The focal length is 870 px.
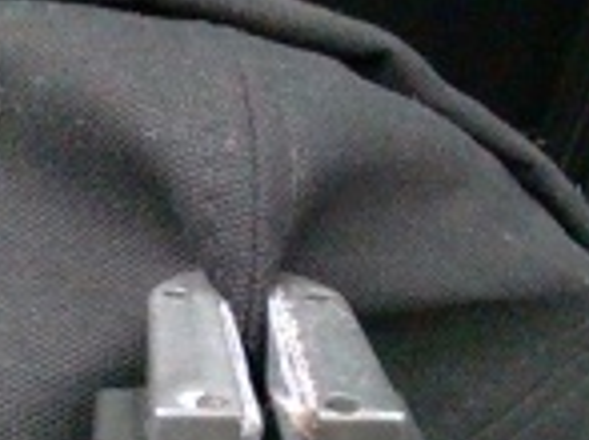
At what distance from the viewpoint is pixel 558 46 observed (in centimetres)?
149.2

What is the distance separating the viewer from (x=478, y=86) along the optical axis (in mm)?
1476

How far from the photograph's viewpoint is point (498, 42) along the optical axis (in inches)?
56.76

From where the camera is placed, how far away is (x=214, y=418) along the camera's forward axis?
78mm
